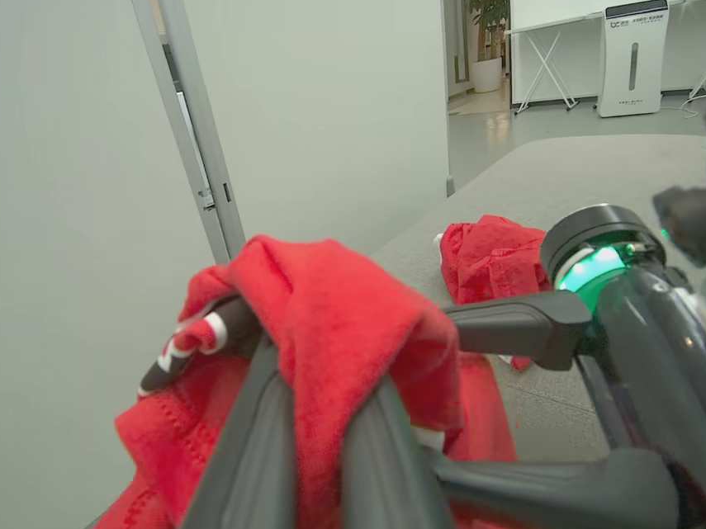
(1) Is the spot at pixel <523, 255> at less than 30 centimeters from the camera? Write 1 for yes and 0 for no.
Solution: 0
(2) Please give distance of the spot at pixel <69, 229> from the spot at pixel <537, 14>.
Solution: 384.5 centimeters.
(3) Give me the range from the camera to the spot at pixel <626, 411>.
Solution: 12.8 centimeters.
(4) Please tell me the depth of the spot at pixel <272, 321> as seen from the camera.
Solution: 7.9 centimeters.
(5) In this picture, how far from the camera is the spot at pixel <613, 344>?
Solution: 13.4 centimeters.
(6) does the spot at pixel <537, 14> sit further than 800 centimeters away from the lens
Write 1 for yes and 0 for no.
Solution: 0
